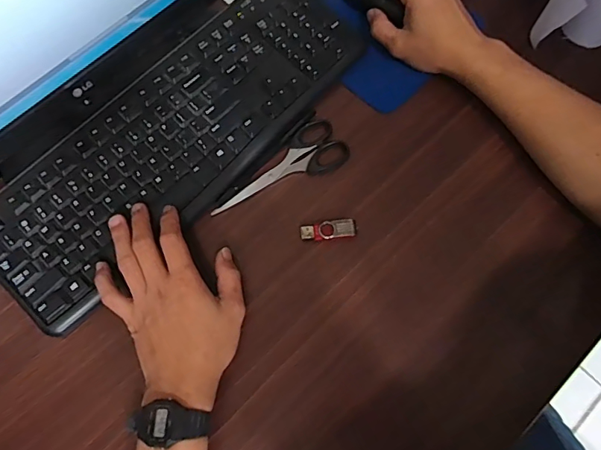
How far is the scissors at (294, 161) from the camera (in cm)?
45.8
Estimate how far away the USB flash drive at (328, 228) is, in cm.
43.1
